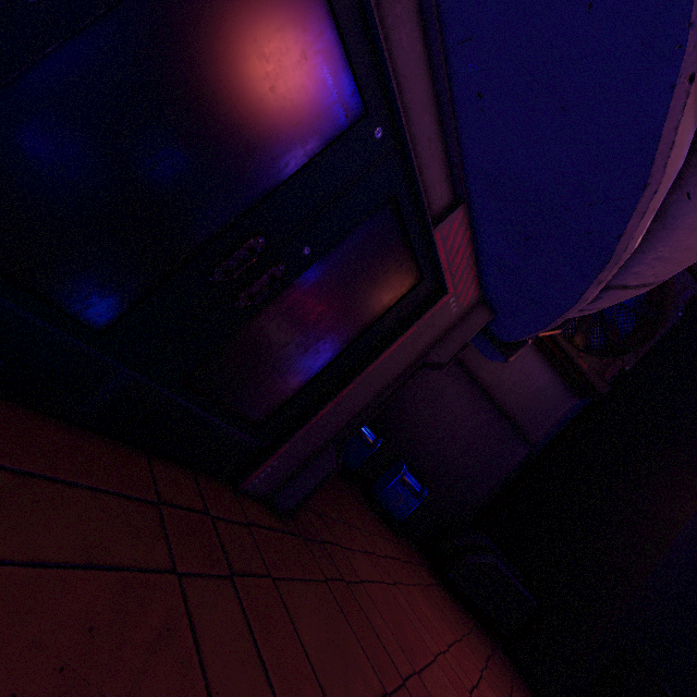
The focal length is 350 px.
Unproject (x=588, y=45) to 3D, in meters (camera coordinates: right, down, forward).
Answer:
(0.99, -1.25, 1.43)

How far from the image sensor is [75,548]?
1448 millimetres

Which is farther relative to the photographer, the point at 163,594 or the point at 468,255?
the point at 468,255

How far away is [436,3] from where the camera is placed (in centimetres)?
180

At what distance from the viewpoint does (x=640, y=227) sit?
1.88 m

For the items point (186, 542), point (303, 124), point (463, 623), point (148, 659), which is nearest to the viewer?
point (148, 659)

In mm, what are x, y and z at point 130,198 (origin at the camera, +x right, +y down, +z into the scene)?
(-1011, -693, 1613)

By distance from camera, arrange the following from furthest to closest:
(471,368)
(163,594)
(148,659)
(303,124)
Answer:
(471,368) → (303,124) → (163,594) → (148,659)

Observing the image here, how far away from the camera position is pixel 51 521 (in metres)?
1.45

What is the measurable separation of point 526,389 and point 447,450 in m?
2.78

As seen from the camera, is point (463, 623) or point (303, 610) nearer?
point (303, 610)

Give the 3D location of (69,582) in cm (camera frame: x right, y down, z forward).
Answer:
(-106, 89, 133)

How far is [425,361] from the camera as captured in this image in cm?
353

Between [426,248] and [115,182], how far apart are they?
2122mm

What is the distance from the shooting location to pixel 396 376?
347cm

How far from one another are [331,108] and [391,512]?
7976mm

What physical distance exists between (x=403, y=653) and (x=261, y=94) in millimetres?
4542

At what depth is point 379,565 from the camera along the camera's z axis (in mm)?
4828

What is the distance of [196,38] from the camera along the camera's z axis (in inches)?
57.3

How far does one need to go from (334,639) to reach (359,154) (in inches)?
131

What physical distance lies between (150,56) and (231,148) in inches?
17.1

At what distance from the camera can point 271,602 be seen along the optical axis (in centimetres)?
225
